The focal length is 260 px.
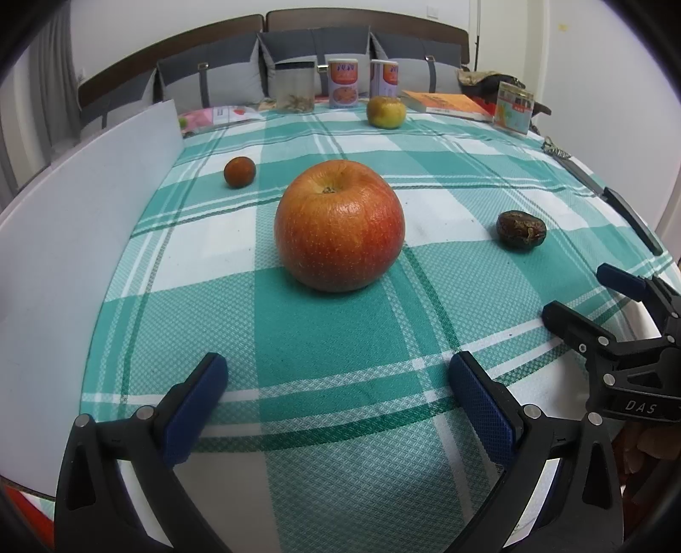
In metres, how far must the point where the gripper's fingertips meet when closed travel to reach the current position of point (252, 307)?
0.049

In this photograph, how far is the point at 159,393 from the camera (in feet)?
0.317

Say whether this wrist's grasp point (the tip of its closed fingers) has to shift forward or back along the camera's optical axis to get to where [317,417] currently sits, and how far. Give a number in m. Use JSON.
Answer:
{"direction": "back", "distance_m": 0.037}

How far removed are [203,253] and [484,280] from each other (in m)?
0.183

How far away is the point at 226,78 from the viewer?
0.889 metres

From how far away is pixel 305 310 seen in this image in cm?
12.9

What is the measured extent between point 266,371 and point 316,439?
1.47 inches

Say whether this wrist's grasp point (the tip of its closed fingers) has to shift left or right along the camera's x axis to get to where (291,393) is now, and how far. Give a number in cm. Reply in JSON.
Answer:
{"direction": "left", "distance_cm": 1.8}

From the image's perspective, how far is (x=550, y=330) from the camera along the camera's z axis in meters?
0.113

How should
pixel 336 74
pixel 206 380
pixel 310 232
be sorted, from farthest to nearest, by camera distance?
pixel 336 74 → pixel 310 232 → pixel 206 380

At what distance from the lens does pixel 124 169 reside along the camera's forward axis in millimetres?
172

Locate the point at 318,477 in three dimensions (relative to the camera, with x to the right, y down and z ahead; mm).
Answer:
(-7, 72, 77)

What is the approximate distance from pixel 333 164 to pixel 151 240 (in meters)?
0.167

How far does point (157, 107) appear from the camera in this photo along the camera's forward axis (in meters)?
0.228

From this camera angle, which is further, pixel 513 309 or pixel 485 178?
pixel 485 178

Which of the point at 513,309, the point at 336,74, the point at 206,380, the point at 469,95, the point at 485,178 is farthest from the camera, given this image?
the point at 469,95

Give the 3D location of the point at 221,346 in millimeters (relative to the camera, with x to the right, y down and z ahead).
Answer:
(-56, 32, 116)

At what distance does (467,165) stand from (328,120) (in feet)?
0.847

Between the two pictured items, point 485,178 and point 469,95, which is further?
point 469,95

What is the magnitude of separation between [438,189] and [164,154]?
0.340 m

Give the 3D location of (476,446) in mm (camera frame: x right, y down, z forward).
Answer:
(56, 66, 80)

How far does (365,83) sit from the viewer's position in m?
1.078

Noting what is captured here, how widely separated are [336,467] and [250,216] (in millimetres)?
175

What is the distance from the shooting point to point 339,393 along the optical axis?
101mm

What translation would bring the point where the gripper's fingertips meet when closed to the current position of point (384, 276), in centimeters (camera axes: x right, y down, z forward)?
(2.7, -3.7, 1.4)

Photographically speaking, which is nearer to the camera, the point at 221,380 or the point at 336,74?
the point at 221,380

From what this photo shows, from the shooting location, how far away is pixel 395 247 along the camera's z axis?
0.119 metres
